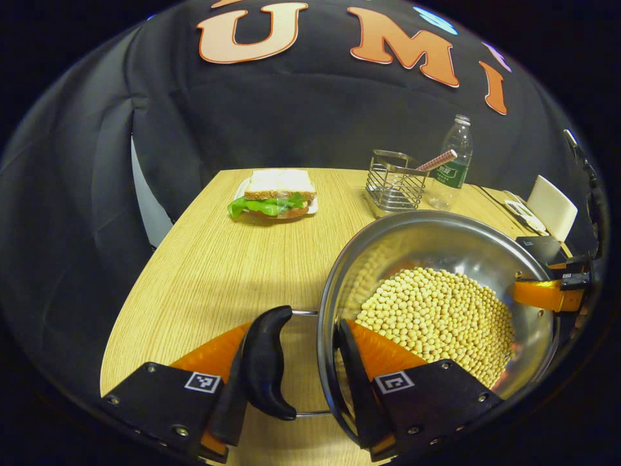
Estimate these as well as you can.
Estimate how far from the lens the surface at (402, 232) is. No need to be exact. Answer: Looks like 7 inches.
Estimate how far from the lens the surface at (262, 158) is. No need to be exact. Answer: Looks like 22 inches.
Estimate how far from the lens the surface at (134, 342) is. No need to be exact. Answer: Looks like 5 inches.
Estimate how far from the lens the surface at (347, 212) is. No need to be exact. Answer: Looks like 13 inches.
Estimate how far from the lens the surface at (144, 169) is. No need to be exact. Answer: Looks like 19 inches.
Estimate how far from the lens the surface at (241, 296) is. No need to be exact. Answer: Looks like 7 inches.
